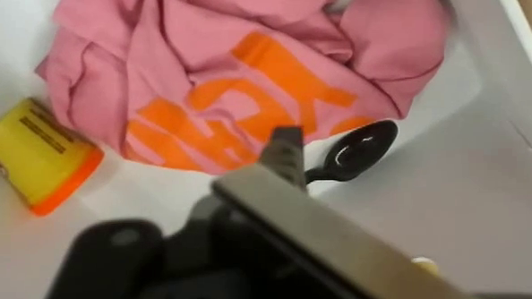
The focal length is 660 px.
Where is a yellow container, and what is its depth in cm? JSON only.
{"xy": [46, 159], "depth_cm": 36.9}
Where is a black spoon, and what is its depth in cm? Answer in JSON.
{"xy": [360, 148], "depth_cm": 44.3}
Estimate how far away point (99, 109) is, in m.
0.375
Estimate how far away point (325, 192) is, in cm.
46.0
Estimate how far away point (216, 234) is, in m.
0.111
